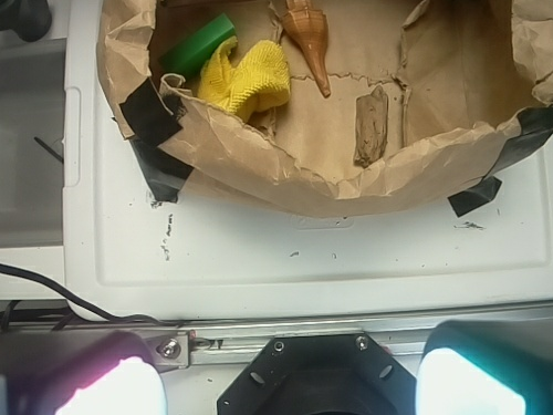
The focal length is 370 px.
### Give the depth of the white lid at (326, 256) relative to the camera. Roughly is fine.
28 centimeters.

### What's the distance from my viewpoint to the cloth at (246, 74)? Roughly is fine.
24 centimeters.

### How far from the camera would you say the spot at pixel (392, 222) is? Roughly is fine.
28 centimeters.

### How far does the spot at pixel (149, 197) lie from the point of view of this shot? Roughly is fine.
29 centimeters.

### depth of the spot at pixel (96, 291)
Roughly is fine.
28 centimeters.

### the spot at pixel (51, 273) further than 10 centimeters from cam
Yes.

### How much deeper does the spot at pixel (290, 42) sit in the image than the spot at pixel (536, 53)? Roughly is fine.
11 centimeters.

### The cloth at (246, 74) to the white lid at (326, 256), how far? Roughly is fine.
14 centimeters.

